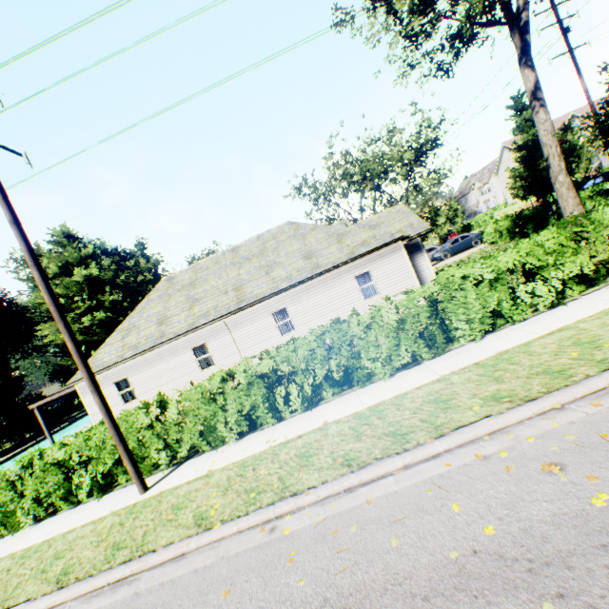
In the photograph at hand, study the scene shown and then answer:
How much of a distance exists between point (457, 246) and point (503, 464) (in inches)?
1139

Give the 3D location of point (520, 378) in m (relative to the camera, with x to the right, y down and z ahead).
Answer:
(3.65, 1.24, 5.14)

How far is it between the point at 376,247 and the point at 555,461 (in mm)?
13762

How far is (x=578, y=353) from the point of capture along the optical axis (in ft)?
16.8

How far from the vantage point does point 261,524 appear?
4574 mm

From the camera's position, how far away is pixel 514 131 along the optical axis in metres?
39.0

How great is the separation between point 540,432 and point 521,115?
48.4 m

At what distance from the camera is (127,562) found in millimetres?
4859

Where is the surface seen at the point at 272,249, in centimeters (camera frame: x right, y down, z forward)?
(-207, -355, 1973)

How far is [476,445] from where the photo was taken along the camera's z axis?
4.26 meters

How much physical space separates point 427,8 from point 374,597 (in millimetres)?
16586

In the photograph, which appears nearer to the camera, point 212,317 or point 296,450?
point 296,450

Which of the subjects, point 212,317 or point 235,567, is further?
point 212,317

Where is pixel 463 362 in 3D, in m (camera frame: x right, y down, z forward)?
(3.48, 1.26, 6.64)

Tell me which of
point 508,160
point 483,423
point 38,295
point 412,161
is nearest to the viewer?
point 483,423

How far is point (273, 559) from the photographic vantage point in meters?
3.85

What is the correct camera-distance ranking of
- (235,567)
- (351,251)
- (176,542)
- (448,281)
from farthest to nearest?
(351,251) → (448,281) → (176,542) → (235,567)

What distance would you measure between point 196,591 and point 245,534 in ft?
2.77

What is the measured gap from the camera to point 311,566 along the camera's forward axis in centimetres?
352

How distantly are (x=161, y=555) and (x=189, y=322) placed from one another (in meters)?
13.8

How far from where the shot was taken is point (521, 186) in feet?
73.5

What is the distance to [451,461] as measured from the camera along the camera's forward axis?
13.7 feet

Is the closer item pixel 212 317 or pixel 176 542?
pixel 176 542
